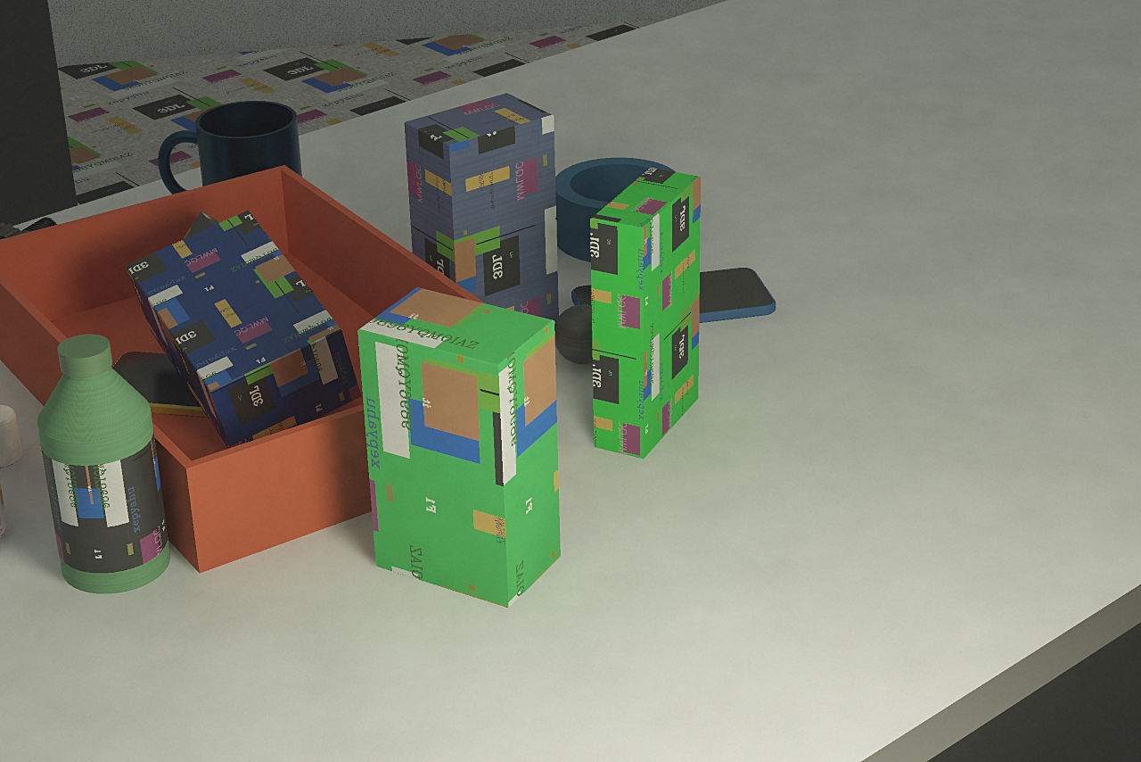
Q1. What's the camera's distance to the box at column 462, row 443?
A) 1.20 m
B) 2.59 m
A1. A)

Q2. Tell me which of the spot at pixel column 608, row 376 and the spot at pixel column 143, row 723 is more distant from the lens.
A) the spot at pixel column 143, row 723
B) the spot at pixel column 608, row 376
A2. B)

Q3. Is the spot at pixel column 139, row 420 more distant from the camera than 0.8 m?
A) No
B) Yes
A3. B)

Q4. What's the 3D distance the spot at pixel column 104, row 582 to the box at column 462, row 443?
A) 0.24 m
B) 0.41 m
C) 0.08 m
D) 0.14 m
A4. A)

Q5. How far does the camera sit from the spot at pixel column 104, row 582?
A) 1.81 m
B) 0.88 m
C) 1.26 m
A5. C)

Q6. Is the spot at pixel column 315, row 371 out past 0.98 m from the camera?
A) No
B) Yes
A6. B)

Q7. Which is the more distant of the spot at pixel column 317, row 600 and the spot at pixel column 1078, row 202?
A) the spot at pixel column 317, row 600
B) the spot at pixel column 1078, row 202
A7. B)

